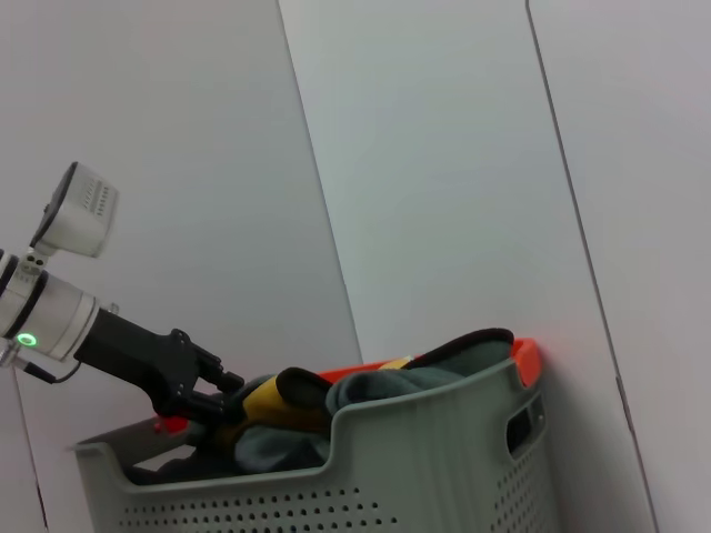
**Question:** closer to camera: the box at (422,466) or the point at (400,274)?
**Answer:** box at (422,466)

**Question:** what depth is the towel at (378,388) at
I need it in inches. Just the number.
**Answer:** 17.9

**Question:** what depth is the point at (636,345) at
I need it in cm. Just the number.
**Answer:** 51.9

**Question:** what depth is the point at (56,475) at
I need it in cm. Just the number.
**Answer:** 64.3

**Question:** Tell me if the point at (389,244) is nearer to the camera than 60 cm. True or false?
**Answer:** false

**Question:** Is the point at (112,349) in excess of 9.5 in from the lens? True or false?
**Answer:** true

